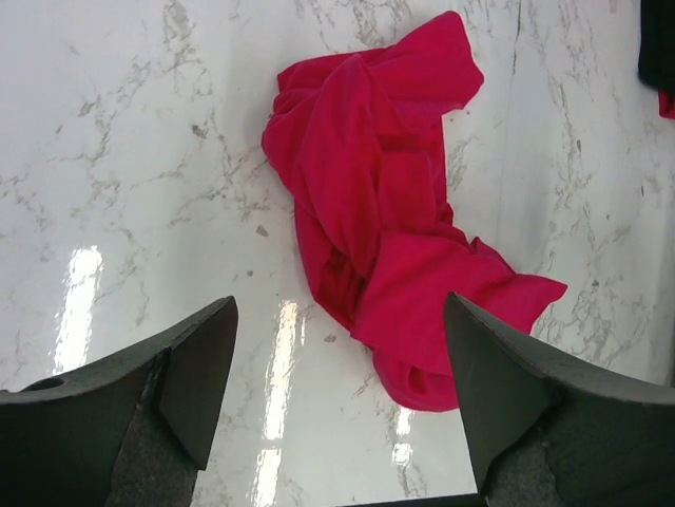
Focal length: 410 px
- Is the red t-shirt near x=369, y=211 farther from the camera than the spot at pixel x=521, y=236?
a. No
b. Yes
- a
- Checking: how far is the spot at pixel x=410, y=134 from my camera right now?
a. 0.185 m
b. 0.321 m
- b
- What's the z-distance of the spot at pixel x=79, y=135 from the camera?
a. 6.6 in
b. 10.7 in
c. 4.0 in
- b
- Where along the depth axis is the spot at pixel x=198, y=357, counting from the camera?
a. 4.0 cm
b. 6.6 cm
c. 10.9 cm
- c
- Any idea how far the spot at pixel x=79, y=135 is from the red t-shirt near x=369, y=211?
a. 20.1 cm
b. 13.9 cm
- a
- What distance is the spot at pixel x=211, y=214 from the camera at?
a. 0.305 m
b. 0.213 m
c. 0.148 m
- a
